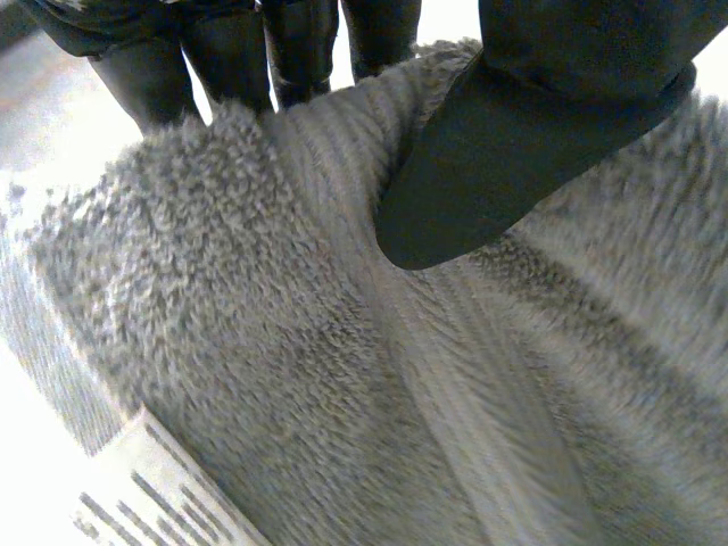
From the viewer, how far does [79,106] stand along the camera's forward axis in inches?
36.55

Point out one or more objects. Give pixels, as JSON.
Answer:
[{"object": "towel", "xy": [340, 375]}]
